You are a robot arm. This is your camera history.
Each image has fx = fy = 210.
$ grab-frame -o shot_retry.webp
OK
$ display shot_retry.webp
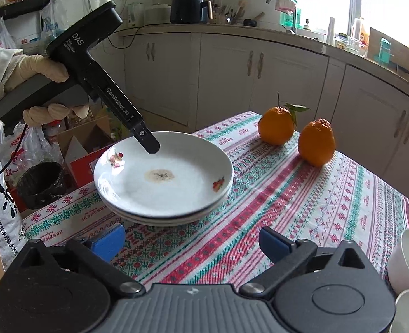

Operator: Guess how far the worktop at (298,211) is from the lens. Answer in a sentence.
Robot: In this image, the depth of the worktop at (298,211) is roughly 278 mm.
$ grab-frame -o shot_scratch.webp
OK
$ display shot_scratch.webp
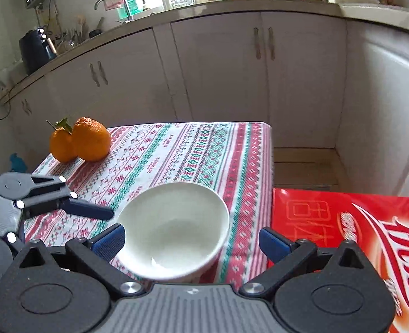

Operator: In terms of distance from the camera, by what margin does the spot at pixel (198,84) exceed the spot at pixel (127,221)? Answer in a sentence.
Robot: The spot at pixel (198,84) is more remote from the camera than the spot at pixel (127,221) by 713 mm.
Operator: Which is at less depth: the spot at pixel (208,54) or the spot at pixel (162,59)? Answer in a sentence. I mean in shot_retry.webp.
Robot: Of the spot at pixel (208,54) and the spot at pixel (162,59), the shallower in depth is the spot at pixel (208,54).
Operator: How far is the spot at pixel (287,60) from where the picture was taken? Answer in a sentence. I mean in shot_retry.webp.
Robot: The image puts the spot at pixel (287,60) at a depth of 870 mm.
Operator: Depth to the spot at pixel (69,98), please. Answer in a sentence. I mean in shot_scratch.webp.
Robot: From the lens, the spot at pixel (69,98) is about 1050 mm away.
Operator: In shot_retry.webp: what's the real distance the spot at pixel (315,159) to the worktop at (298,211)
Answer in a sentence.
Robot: The estimated distance from the worktop at (298,211) to the spot at pixel (315,159) is 140 mm.
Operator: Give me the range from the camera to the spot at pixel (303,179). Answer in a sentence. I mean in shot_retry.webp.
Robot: The image puts the spot at pixel (303,179) at a depth of 343 mm.
